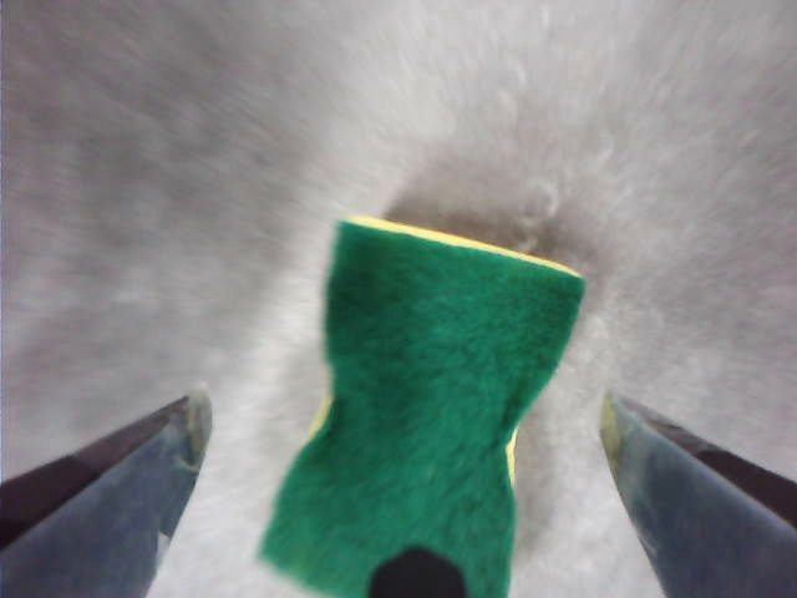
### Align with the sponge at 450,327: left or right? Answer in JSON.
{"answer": "right"}

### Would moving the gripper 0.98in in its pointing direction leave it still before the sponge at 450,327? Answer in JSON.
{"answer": false}

